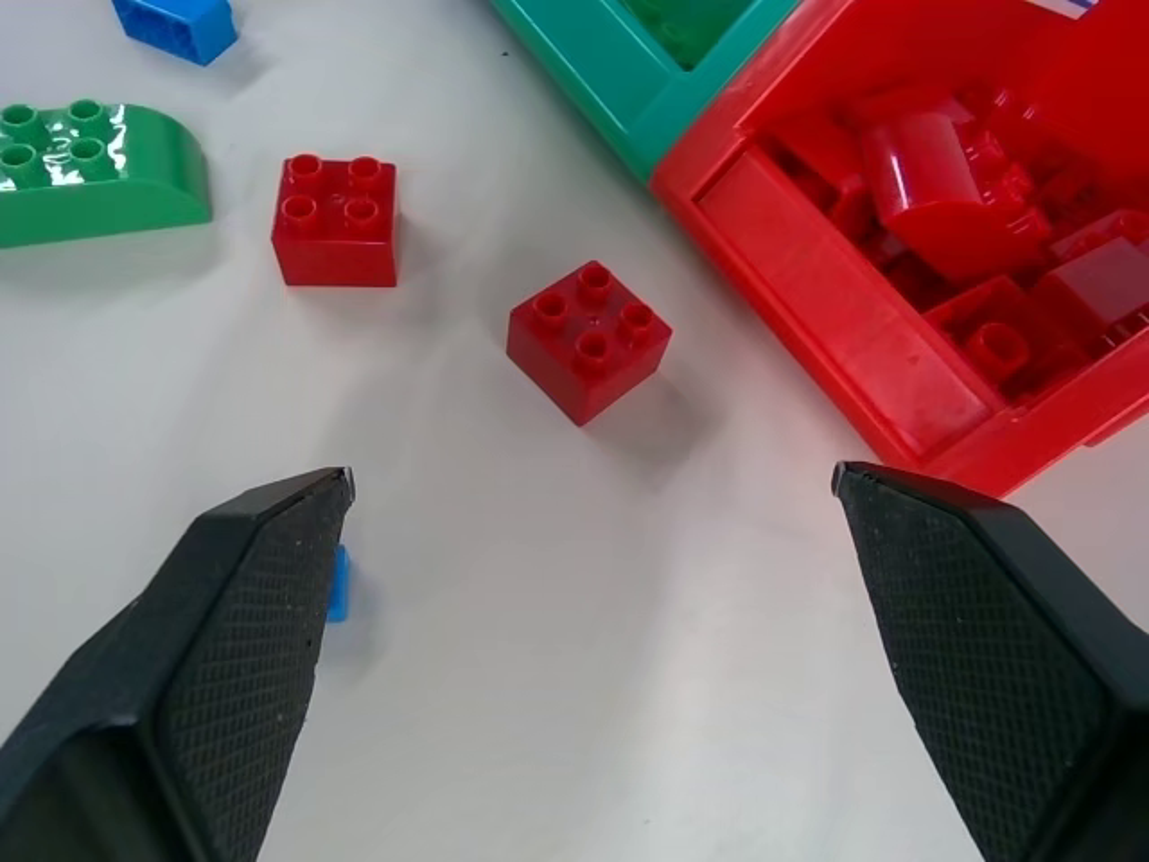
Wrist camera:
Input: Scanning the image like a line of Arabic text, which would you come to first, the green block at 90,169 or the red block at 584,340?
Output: the red block
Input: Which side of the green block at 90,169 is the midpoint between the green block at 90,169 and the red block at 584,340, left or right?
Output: right
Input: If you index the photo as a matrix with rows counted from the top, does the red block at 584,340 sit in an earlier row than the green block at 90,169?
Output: no
